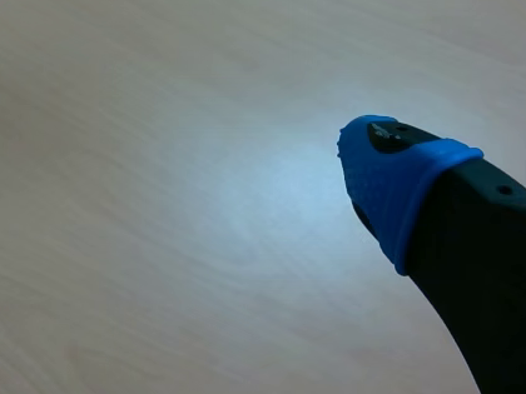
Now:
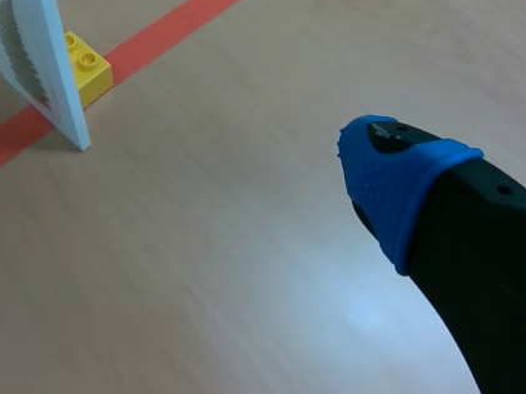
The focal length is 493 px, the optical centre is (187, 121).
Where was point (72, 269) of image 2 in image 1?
[2, 124]
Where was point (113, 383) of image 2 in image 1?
[52, 182]
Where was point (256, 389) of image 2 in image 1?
[147, 159]
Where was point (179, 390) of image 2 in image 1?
[98, 174]
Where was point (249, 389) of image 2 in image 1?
[143, 160]
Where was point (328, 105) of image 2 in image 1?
out of view
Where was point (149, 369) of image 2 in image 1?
[74, 167]
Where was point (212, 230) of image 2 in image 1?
[94, 76]
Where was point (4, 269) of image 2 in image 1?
out of view
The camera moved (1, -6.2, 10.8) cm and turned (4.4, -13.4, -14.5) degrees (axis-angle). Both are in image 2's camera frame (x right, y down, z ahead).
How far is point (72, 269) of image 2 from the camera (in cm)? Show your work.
Same point in image 1: (2, 124)
Lens distortion: small
Corrected for the turn = (2, 124) rotated by (-4.4, 13.4, 14.5) degrees = (124, 131)
Shift in y = 131 − 269 = -138 px
Pixels from centre = 131 − 121 = 10 px
Depth = (focal length × move down − pixels from centre × move ahead) ÷ shift = (493 × (-6.2) − 10 × 10.8) ÷ (-138) = (-3056.6 − 108) ÷ (-138) = -3164.6 ÷ (-138) = 22.9 cm
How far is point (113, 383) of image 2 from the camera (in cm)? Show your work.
Same point in image 1: (52, 182)
Lens distortion: small
Corrected for the turn = (52, 182) rotated by (-4.4, 13.4, 14.5) degrees = (153, 197)
Shift in y = 197 − 383 = -186 px
Pixels from centre = 197 − 121 = 76 px
Depth = (focal length × move down − pixels from centre × move ahead) ÷ shift = (493 × (-6.2) − 76 × 10.8) ÷ (-186) = (-3056.6 − 820.8) ÷ (-186) = -3877.4 ÷ (-186) = 20.8 cm
